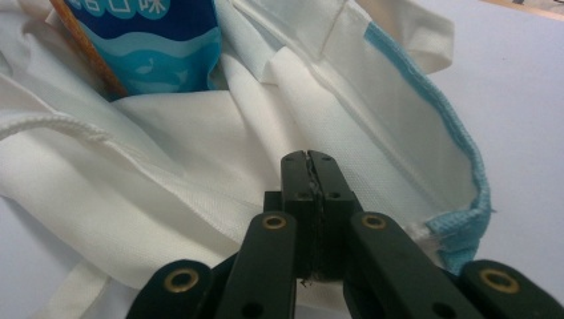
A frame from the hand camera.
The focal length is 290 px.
### Between the point at (277,221) and the point at (504,251), which is nearer the lens?
[a] the point at (504,251)
[b] the point at (277,221)
b

### how far is the point at (205,72) from the point at (277,221) in real life
[a] 5 inches
[b] 3 inches
a

### How far off is the point at (335,188) from whoever took this picture?
[a] 2 inches
[b] 1 inch
[c] 3 inches
[d] 7 inches
c

### I'd like the distance from the camera to the point at (430,200).
[a] 4 inches
[b] 2 inches
[c] 1 inch
a

### Does the point at (205,72) fall at a range of less than 13 inches from the camera?
[a] No
[b] Yes
b

### Need depth of the point at (354,164) from the camera.
[a] 5 inches
[b] 14 inches
[c] 8 inches
a

